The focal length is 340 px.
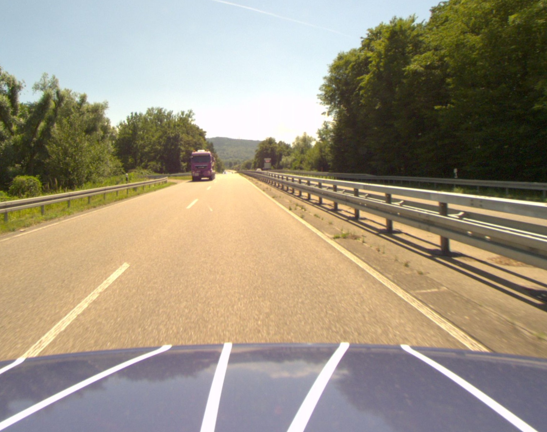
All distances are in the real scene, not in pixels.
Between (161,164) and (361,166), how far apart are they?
154 ft

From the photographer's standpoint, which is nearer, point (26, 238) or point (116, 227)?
point (26, 238)

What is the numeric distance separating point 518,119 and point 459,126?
4.12 meters

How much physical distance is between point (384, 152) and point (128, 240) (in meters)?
33.7

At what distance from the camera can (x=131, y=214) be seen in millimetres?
12444

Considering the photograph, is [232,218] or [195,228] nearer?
[195,228]

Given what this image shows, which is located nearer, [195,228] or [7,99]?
[195,228]

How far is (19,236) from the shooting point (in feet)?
28.2

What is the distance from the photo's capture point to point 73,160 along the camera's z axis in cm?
2546

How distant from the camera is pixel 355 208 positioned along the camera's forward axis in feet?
30.5

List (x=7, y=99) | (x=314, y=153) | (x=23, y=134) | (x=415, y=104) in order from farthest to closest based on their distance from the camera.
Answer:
1. (x=314, y=153)
2. (x=23, y=134)
3. (x=7, y=99)
4. (x=415, y=104)

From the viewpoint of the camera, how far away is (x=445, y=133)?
26520 mm

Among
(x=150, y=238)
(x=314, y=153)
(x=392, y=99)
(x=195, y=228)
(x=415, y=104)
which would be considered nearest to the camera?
(x=150, y=238)

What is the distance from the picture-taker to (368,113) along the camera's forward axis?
35206 mm

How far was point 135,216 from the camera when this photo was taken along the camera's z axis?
12.2m

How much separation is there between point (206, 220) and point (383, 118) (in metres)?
26.4

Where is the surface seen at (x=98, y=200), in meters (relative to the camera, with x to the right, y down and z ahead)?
(-9.01, -0.74, 16.56)

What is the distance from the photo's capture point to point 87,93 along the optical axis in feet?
162

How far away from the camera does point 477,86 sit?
26.3 meters

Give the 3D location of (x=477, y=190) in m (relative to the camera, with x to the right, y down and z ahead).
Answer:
(12.61, -1.78, 23.74)

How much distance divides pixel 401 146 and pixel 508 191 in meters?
12.4

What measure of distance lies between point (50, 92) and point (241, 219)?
44397 mm

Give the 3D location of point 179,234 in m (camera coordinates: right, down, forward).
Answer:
(-2.43, 0.45, 8.58)
